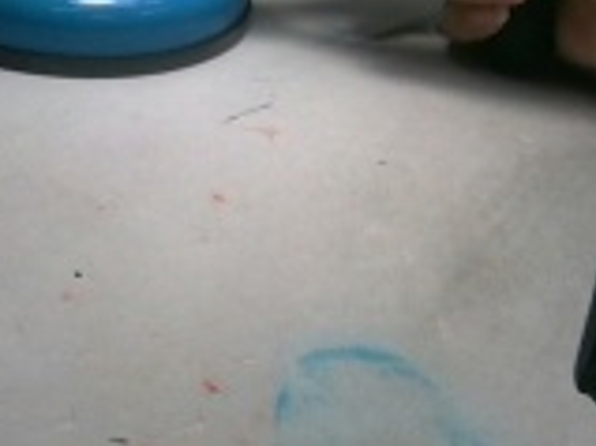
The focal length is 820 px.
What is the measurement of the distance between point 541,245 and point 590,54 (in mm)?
114

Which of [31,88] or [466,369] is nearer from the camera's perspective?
[466,369]

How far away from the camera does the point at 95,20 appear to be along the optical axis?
0.888 feet

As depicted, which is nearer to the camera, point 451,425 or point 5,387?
point 5,387

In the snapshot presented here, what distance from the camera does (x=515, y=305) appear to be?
225 millimetres

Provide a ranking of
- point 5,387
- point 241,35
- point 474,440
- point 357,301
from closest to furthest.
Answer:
1. point 5,387
2. point 474,440
3. point 357,301
4. point 241,35

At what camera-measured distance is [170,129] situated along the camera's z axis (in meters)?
0.259

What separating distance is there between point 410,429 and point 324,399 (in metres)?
0.019

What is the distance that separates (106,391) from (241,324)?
0.040m

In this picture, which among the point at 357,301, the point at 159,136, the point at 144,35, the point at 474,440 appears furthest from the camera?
the point at 144,35

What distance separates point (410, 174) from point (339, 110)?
0.040 metres

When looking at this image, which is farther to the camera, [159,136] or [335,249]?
[159,136]

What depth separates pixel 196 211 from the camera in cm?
22.7

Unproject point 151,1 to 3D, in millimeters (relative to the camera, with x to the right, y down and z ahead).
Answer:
(-51, -76, 281)

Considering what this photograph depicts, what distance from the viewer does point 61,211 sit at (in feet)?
0.699

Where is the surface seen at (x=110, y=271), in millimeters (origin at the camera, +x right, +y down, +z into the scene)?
(-47, 12, 198)

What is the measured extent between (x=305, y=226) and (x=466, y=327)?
0.051 m

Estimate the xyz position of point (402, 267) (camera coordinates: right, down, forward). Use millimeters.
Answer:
(27, 12, 227)

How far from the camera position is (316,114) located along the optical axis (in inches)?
11.32

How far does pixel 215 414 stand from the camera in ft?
0.559

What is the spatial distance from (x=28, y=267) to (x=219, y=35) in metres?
0.148

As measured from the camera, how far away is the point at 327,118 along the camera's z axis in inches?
11.26

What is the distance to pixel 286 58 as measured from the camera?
0.317 m
